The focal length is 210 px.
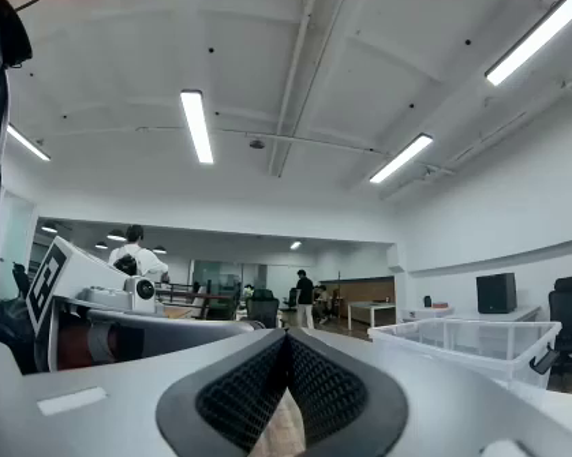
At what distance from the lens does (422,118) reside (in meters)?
2.163

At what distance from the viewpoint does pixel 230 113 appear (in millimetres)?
2748

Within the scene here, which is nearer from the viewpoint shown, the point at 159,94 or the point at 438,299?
the point at 159,94

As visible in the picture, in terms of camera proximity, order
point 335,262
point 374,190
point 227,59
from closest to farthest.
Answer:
point 227,59 < point 374,190 < point 335,262

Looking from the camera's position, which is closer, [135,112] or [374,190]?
[135,112]

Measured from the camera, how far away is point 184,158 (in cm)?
381.0

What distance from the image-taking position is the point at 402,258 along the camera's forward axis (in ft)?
13.607

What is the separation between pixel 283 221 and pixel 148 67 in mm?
3218

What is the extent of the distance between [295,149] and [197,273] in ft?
13.134

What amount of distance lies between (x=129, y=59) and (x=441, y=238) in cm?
546.3

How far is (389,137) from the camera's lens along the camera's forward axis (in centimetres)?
284.6

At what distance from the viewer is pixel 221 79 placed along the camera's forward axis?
219.3 cm

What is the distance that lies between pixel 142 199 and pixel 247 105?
2664 mm

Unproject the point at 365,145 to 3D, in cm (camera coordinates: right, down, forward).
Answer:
(132.0, -138.9, 318.0)

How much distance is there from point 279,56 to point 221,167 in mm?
2454

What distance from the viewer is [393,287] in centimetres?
455.3

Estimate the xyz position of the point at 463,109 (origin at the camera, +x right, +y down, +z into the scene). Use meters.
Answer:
(2.310, -1.543, 1.962)

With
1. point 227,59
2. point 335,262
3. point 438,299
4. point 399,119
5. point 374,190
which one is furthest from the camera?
point 335,262

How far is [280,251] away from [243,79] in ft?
13.935

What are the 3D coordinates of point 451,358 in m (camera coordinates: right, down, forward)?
(0.407, 0.323, 0.380)

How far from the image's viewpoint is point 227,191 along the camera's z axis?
12.609ft

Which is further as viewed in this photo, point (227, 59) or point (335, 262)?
point (335, 262)

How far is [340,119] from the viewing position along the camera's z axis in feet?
8.808
